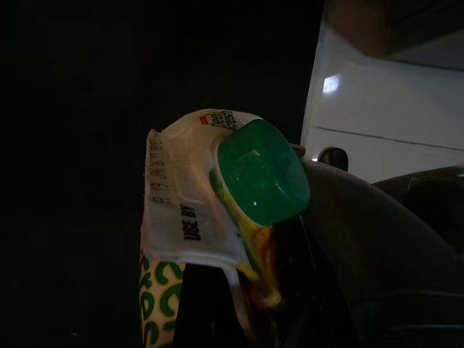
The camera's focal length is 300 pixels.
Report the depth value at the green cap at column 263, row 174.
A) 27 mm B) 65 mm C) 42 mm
B) 65 mm

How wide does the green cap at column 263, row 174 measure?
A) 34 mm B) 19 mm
B) 19 mm

